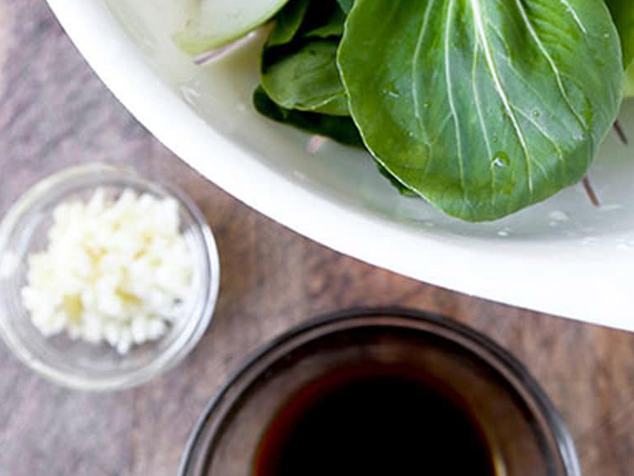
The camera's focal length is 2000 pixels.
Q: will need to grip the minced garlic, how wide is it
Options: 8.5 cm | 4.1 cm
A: 4.1 cm
